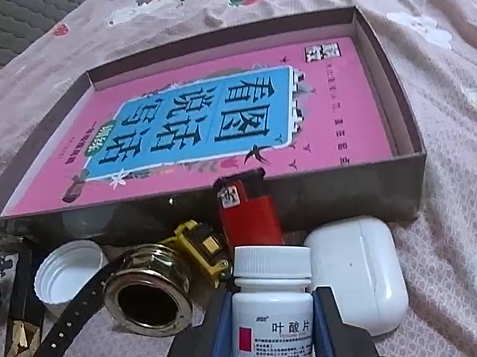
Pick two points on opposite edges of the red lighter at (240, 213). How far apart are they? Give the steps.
Real size ≈ 2.2 cm
Edge pixels: (221, 219), (273, 205)
Apparent size = √((273 − 221)² + (219 − 205)²) = 54 px
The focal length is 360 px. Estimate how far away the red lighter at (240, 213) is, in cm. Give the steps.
Depth = focal length × real size ÷ apparent size = 360 × 2.2 ÷ 54 = 14.7 cm
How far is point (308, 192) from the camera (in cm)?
16.6
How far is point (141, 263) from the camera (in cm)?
15.9
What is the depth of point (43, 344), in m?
0.158
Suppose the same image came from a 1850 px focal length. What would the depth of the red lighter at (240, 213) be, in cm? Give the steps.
Depth = focal length × real size ÷ apparent size = 1850 × 2.2 ÷ 54 = 75.4 cm
